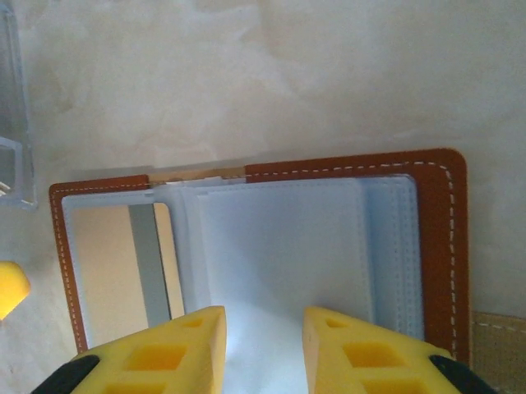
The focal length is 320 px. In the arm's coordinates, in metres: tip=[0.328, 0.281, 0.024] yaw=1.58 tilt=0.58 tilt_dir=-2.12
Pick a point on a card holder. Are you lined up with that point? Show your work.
Card holder: pixel (448, 246)
Spot straight below the gripper: (272, 315)
Gap right in the image ≈ 0.044 m
Gap up in the image ≈ 0.027 m
Image right, in the arm's axes = (cos(yaw), sin(yaw)) = (cos(1.58), sin(1.58)) = (-0.009, 1.000)
Image up, in the arm's axes = (-sin(yaw), cos(yaw)) = (-1.000, -0.009)
Move = gap right × image right + gap up × image up = 0.044 × (-0.009, 1.000) + 0.027 × (-1.000, -0.009) = (-0.027, 0.044) m
New position = tip + move = (0.328, 0.281) + (-0.027, 0.044) = (0.301, 0.325) m
Distance to move = √((-0.027)² + 0.044²) = 0.052 m
Lined up (within 0.02 m)? 0.052 ≥ 0.02, so no
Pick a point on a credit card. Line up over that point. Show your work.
Credit card: pixel (106, 263)
Spot straight below the gripper: (272, 315)
Gap right in the image ≈ -0.076 m
Gap up in the image ≈ 0.004 m
Image right, in the arm's axes = (cos(yaw), sin(yaw)) = (cos(1.58), sin(1.58)) = (-0.009, 1.000)
Image up, in the arm's axes = (-sin(yaw), cos(yaw)) = (-1.000, -0.009)
Move = gap right × image right + gap up × image up = -0.076 × (-0.009, 1.000) + 0.004 × (-1.000, -0.009) = (-0.003, -0.076) m
New position = tip + move = (0.328, 0.281) + (-0.003, -0.076) = (0.325, 0.205) m
Distance to move = √((-0.003)² + (-0.076)²) = 0.076 m
Lined up before the move (within 0.02 m)? 0.076 ≥ 0.02, so no
